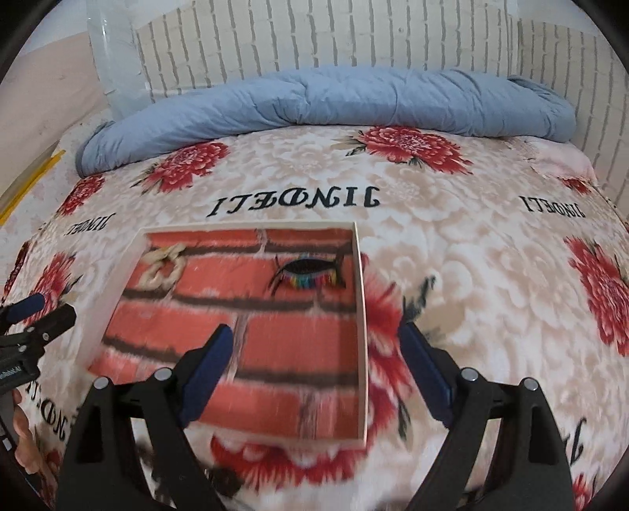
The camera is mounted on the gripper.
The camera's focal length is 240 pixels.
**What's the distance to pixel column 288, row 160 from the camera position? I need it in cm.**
About 46.6 centimeters from the camera.

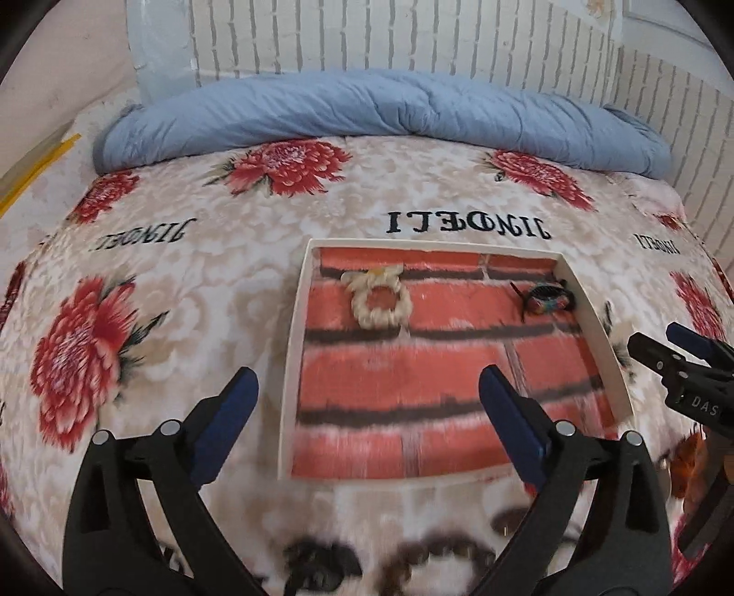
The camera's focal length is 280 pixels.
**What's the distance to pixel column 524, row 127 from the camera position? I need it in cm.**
About 56.9 centimeters from the camera.

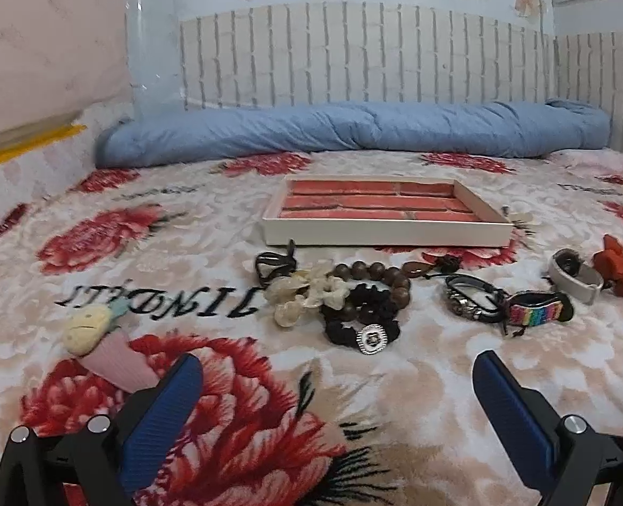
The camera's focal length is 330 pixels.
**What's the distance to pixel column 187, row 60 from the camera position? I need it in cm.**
About 122.5 centimeters from the camera.

